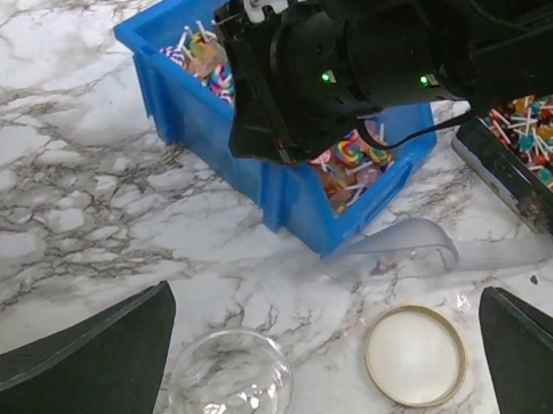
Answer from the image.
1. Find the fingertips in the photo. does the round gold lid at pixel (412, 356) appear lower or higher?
lower
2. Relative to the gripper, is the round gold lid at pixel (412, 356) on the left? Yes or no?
no
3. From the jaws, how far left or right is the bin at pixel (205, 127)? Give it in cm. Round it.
11 centimeters to the left
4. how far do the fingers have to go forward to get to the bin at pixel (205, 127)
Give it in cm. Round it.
26 centimeters
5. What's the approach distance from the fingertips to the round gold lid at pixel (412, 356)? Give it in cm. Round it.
12 centimeters
